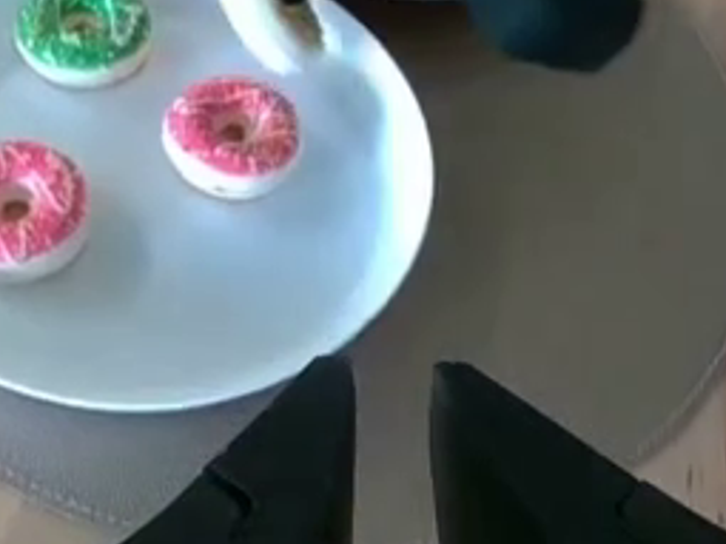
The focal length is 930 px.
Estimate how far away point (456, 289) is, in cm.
33.5
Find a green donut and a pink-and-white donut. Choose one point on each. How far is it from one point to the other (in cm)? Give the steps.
Green donut: pixel (81, 27), depth: about 34.7 cm
Pink-and-white donut: pixel (12, 195), depth: about 31.0 cm
Offset across the image: about 6.7 cm
Depth offset = 34.7 - 31.0 = 3.7 cm
Straight-line distance = sqrt(offset across the image^2 + depth offset^2) = sqrt(6.7^2 + 3.7^2) = 7.7 cm
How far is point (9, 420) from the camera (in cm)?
28.4
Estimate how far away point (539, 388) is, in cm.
31.7
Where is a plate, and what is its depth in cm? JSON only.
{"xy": [214, 291], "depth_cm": 31.6}
